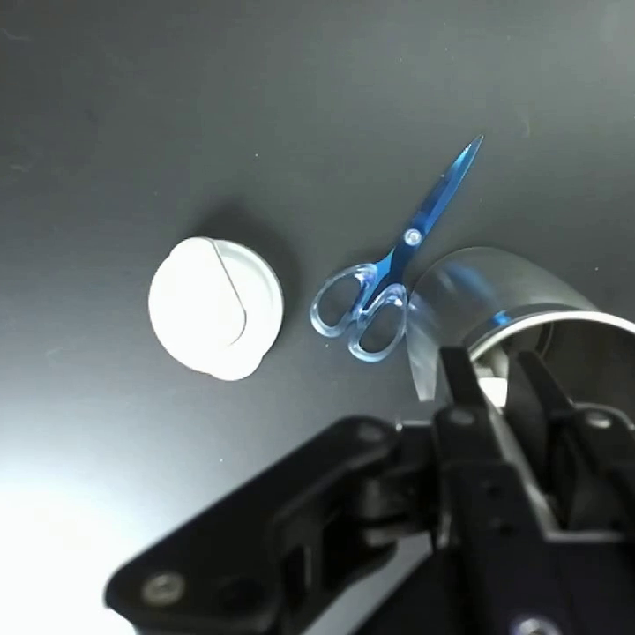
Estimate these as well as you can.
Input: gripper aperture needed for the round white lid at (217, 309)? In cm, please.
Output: In reality, the round white lid at (217, 309) is 8.8 cm wide.
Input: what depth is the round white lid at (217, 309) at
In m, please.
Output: Seen from the camera, the round white lid at (217, 309) lies at a depth of 0.418 m.
